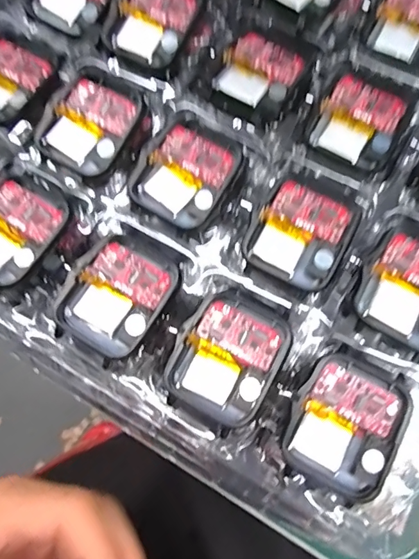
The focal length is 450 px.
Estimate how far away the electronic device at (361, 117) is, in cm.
18.7
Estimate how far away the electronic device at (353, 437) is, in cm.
15.8
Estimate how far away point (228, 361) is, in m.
0.162
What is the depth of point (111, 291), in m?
0.168
